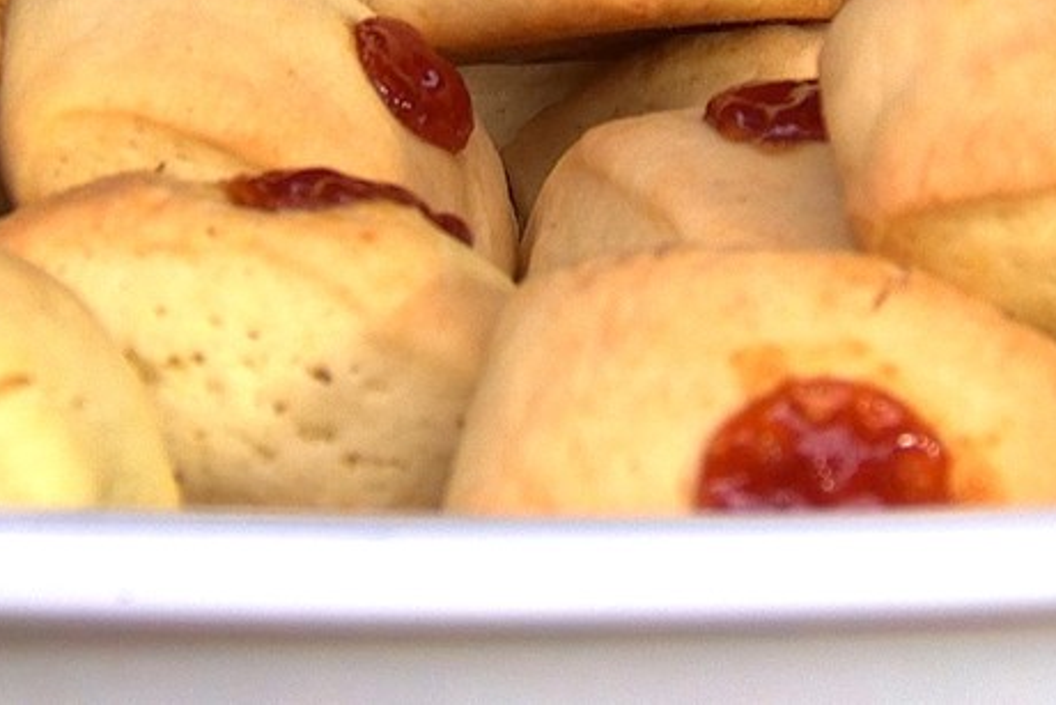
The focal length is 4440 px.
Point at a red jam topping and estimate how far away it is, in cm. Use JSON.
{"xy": [822, 453], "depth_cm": 31.1}
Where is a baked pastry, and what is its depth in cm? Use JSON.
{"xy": [795, 393], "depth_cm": 31.2}
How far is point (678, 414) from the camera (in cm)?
31.1
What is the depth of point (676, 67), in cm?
39.0
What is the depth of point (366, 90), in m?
0.364
